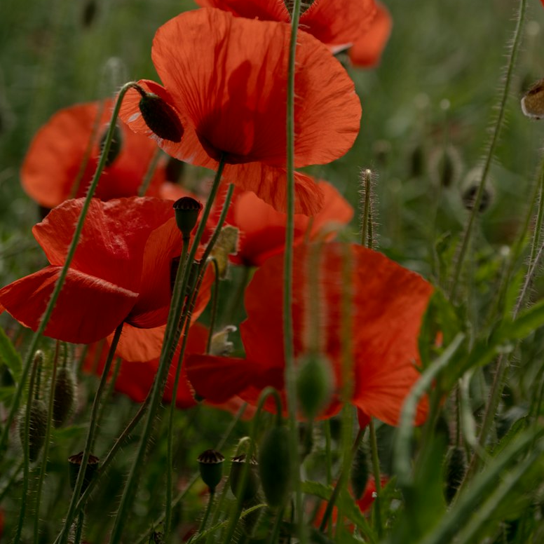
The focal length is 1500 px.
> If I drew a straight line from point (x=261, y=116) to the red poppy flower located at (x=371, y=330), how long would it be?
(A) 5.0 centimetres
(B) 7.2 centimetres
B
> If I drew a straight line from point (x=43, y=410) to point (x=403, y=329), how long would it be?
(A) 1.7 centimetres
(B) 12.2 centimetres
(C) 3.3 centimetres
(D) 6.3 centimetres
B
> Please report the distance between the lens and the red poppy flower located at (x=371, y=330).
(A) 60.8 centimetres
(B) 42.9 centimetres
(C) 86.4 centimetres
B
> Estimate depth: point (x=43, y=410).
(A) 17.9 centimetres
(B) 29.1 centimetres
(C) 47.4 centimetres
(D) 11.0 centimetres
C
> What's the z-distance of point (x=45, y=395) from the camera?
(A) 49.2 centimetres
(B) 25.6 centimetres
A
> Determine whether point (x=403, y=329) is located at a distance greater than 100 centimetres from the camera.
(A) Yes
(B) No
B
